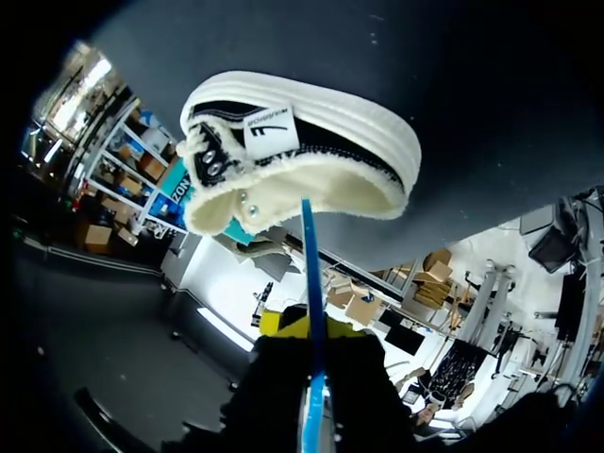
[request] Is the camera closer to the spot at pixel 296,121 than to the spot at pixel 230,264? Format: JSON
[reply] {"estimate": true}
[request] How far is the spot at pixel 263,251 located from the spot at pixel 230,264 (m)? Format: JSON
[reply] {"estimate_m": 1.76}
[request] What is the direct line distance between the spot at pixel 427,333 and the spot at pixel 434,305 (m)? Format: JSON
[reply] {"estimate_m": 0.57}
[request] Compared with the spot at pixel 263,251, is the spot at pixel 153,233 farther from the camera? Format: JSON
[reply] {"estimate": true}
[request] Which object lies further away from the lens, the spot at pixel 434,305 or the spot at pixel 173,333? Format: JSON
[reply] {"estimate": "spot at pixel 173,333"}
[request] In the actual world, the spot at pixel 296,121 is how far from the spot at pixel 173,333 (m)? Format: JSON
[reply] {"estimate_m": 4.39}
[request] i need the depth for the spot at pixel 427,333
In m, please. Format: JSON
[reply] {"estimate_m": 2.62}
